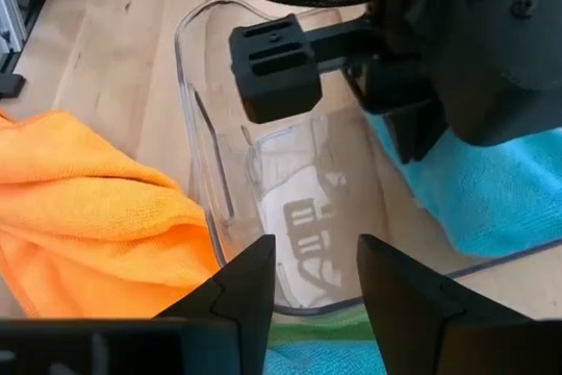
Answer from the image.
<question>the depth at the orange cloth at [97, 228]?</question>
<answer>20.7 centimeters</answer>
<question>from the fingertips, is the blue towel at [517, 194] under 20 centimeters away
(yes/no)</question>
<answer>yes</answer>
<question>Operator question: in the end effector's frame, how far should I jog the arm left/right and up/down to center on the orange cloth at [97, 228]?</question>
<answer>left: 12.8 centimeters; down: 4.0 centimeters</answer>
